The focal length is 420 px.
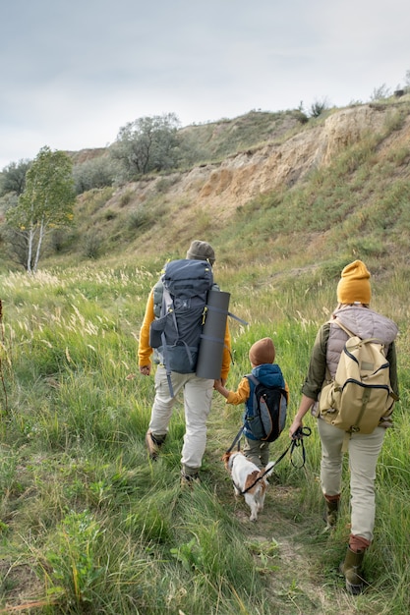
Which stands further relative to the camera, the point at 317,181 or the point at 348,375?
the point at 317,181

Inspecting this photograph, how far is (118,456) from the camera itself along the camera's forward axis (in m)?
3.32

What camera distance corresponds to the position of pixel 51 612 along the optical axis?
74.5 inches

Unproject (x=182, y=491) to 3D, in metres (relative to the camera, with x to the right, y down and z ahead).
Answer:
(-0.17, 1.36, 3.10)

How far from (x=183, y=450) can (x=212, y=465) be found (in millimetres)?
505

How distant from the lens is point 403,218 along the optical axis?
1152 cm

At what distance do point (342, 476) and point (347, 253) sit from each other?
28.5 feet

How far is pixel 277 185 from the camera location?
19.5 m

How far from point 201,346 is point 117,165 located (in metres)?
33.8

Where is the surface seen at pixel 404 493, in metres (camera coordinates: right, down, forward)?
(1.41, 1.32, 2.97)

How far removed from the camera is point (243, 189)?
21.3 meters

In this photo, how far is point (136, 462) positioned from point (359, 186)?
45.2 ft

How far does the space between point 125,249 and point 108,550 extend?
22684 mm

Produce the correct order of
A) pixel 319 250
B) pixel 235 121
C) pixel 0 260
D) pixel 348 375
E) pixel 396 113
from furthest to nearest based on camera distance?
pixel 235 121 > pixel 0 260 > pixel 396 113 > pixel 319 250 > pixel 348 375

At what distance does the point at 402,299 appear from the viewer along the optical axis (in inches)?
287

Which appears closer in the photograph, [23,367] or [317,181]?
[23,367]

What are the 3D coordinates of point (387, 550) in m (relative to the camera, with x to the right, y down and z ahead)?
(1.12, 1.48, 2.57)

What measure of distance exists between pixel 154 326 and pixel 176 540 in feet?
4.70

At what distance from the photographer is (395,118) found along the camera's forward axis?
1576 centimetres

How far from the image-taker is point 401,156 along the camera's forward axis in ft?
45.7

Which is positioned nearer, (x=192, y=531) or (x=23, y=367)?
(x=192, y=531)

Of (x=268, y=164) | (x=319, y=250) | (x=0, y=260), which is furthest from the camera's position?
(x=0, y=260)

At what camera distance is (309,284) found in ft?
30.9
